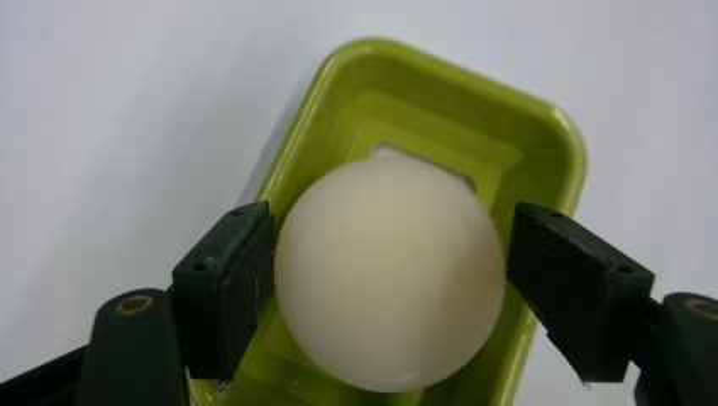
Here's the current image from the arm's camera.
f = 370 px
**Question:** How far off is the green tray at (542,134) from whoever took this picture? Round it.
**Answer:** 12 cm

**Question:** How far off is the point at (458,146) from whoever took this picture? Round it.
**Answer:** 14 cm

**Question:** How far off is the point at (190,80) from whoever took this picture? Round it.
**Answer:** 15 cm

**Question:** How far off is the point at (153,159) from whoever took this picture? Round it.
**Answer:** 15 cm

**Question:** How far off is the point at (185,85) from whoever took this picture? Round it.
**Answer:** 15 cm

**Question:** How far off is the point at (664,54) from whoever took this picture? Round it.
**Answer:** 17 cm

